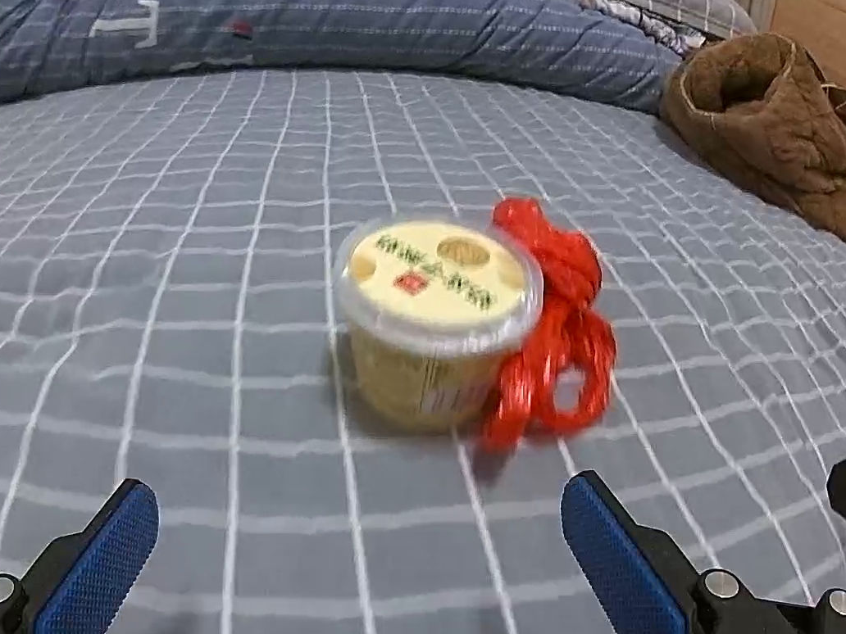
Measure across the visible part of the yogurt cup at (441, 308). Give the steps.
Real size ≈ 9.5 cm
Edge pixels: (430, 216), (456, 425)
Apparent size = √((456 - 430)² + (425 - 216)²) = 211 px
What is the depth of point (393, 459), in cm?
20.9
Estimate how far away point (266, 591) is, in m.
0.161
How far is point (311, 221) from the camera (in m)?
0.351
